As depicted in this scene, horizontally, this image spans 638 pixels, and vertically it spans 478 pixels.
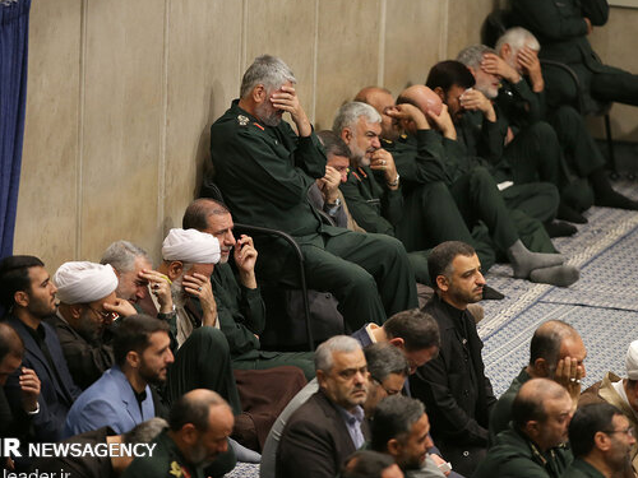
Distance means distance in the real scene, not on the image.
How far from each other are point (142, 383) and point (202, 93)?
459cm

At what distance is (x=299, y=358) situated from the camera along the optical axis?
1396 cm

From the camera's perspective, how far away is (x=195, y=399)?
32.3 feet

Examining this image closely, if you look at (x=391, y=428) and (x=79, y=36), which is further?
(x=79, y=36)

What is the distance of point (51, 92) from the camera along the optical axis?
1312cm

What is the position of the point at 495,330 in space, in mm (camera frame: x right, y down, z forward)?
(958, 498, 16595)

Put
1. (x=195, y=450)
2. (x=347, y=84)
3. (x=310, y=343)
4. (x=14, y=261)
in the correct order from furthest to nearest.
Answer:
(x=347, y=84) > (x=310, y=343) > (x=14, y=261) > (x=195, y=450)

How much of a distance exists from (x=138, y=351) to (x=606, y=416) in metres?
1.85

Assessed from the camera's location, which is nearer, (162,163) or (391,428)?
(391,428)

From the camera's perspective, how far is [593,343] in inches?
642

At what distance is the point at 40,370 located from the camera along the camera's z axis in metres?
11.7

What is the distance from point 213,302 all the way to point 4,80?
209 cm

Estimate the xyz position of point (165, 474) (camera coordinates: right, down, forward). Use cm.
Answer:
(-48, 74, 965)

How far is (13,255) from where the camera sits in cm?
1211

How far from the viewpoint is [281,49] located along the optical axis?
17.0m

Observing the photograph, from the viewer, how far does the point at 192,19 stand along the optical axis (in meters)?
15.2

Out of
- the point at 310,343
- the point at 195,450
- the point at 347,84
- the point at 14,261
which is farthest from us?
the point at 347,84

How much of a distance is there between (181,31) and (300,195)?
100 centimetres

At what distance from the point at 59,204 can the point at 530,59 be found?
7960 mm

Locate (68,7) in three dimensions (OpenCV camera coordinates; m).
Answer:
(-1.08, -1.00, 13.20)

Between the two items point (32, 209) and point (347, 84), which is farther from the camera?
point (347, 84)

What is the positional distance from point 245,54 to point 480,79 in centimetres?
438

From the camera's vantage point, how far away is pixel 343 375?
10.8 m
